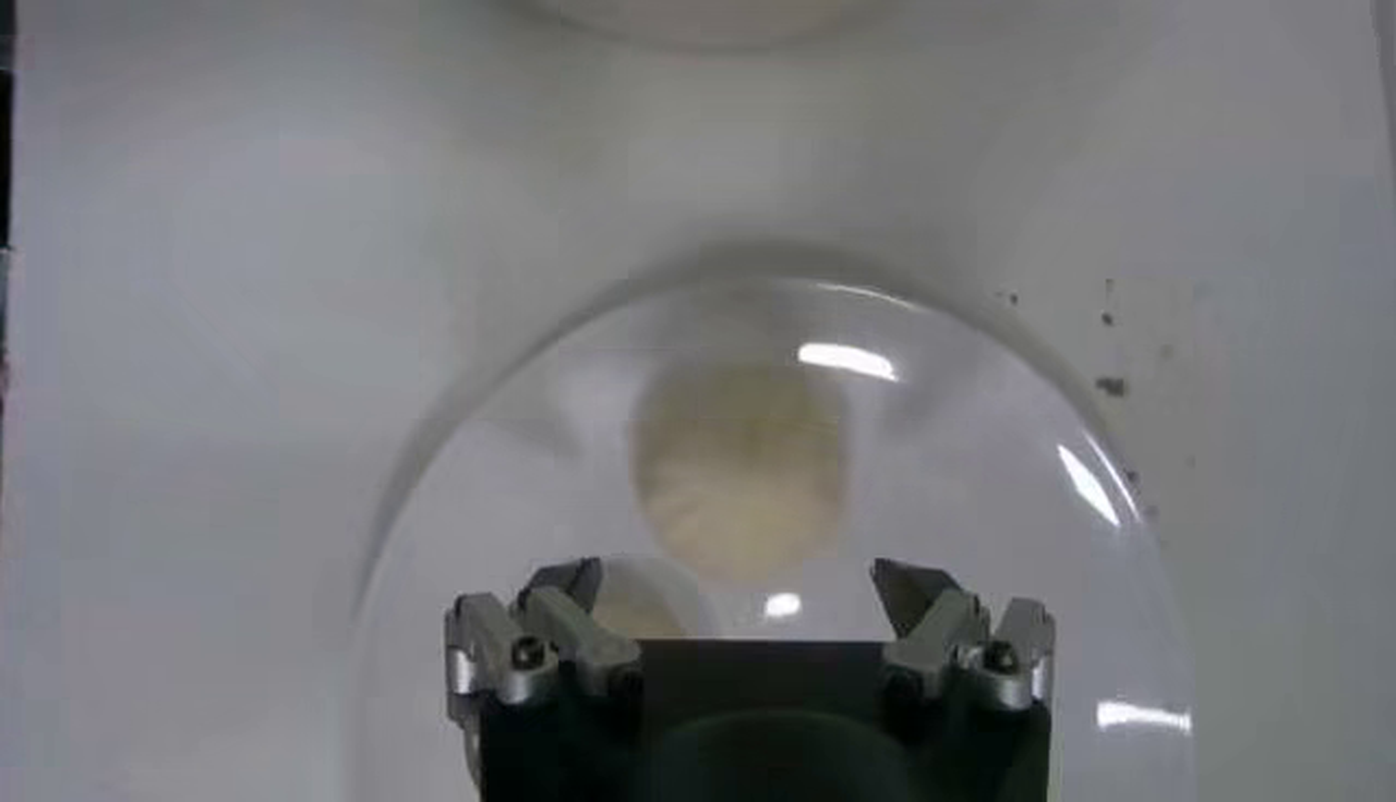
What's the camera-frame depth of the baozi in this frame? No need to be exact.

roughly 27 cm

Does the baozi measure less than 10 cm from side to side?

yes

